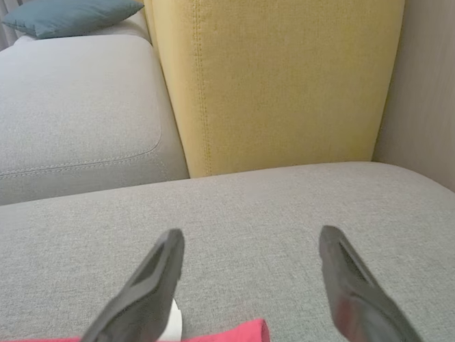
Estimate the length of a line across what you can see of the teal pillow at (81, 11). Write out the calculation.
Actual size ≈ 54.5 cm
Edge pixels: (9, 26), (134, 1)
Apparent size = √((134 − 9)² + (26 − 1)²) = 127 px
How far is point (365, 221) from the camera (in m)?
0.310
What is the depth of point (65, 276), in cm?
24.4
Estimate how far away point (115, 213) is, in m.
0.319
